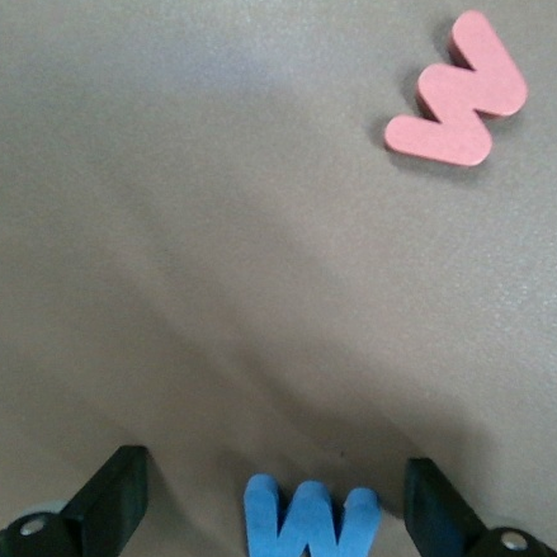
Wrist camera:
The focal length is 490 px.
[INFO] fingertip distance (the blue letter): 3 cm.
